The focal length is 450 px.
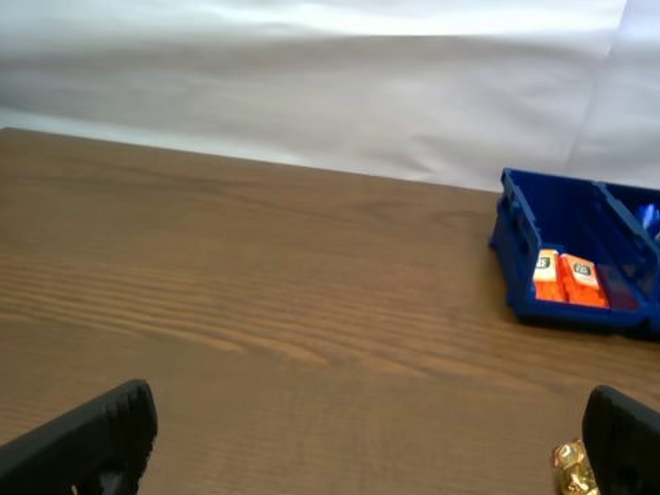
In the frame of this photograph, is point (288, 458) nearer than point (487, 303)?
Yes

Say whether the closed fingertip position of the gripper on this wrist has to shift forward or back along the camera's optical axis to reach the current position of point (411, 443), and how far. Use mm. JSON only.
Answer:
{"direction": "forward", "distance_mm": 179}

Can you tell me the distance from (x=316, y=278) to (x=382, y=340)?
0.094 m

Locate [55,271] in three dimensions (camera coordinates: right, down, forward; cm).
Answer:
(-23.6, 2.1, 39.9)

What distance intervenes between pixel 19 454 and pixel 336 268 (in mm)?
362

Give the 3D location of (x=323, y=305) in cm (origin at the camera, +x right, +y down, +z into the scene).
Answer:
(-0.5, 5.0, 38.2)

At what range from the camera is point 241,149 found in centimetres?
63.8

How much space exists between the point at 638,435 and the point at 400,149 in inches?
21.66

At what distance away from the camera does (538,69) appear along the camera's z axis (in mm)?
506

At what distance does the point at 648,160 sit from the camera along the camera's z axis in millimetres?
540

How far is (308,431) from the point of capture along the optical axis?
0.917 feet

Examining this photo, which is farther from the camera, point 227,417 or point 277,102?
point 277,102

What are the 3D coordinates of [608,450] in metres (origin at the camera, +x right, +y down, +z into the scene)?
(0.052, 0.038, 0.078)

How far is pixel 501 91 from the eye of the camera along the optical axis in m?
0.528

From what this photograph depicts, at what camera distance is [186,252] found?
436 mm

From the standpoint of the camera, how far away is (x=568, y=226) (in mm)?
469

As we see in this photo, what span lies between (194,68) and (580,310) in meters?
0.531

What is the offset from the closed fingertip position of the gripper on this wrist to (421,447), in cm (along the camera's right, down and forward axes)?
(5.0, 8.9, 17.7)

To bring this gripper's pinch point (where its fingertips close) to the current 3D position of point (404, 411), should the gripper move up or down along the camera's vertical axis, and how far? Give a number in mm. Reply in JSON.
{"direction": "down", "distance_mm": 74}

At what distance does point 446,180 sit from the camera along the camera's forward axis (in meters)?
0.604

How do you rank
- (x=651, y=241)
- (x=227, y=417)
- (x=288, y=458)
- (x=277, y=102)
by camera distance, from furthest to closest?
1. (x=277, y=102)
2. (x=651, y=241)
3. (x=227, y=417)
4. (x=288, y=458)

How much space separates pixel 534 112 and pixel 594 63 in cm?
8.1

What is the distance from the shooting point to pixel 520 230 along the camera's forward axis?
390mm

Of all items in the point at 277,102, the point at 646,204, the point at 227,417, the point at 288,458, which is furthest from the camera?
the point at 277,102

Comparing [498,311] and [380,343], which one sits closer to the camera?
[380,343]

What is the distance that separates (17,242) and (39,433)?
431mm

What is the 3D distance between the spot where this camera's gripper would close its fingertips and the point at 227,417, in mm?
215
